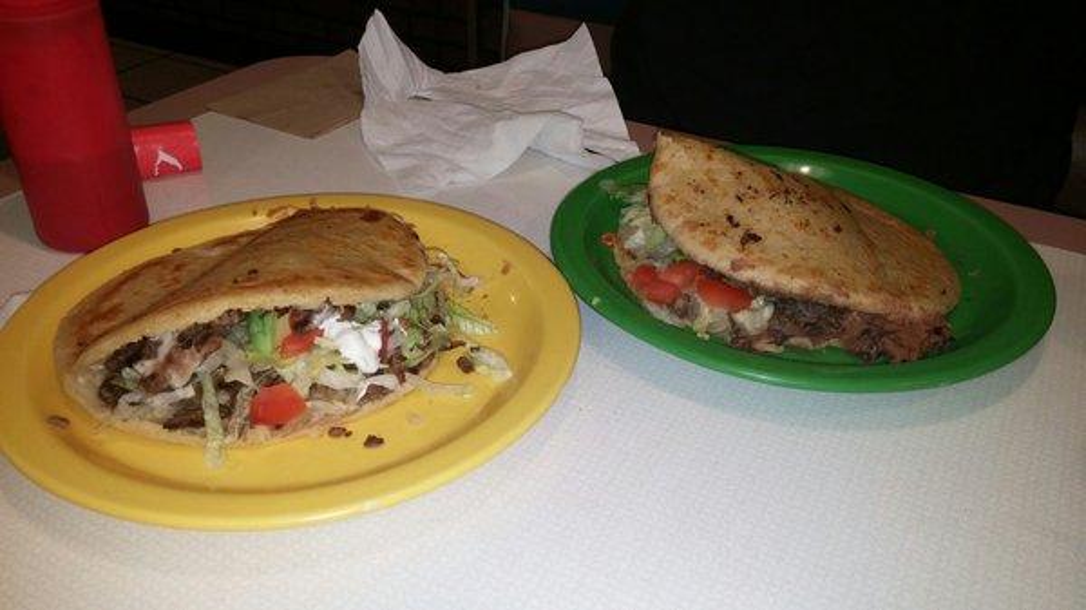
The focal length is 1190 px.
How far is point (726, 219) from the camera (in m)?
0.561
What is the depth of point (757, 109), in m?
0.892
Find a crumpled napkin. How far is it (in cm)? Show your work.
Location: (485, 113)
Edges: (362, 109), (619, 113)
Size in pixels = sqrt((619 - 362)**2 + (113 - 109)**2) = 257 px
Actual size ~ 15.7 cm
Depth = focal length * actual size / size in pixels = 1190 * 15.7 / 257 = 72.7 cm
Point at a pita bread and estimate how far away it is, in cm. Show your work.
Location: (239, 285)
Edges: (55, 353), (417, 238)
Size in pixels = sqrt((417 - 55)**2 + (353 - 238)**2) = 380 px
Actual size ~ 16.4 cm
Depth = focal length * actual size / size in pixels = 1190 * 16.4 / 380 = 51.4 cm
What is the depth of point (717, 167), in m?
0.590
